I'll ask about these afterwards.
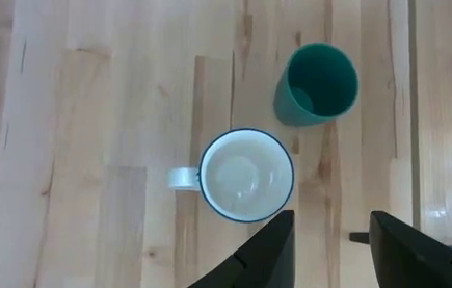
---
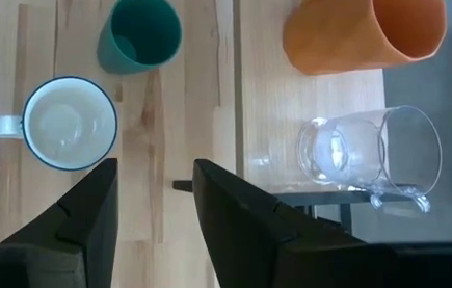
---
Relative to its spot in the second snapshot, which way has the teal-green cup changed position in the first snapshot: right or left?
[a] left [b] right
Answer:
[b]
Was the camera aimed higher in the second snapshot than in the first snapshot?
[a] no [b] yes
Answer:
[a]
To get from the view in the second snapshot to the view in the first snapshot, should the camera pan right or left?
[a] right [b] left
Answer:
[b]
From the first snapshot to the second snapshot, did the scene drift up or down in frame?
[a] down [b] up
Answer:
[b]
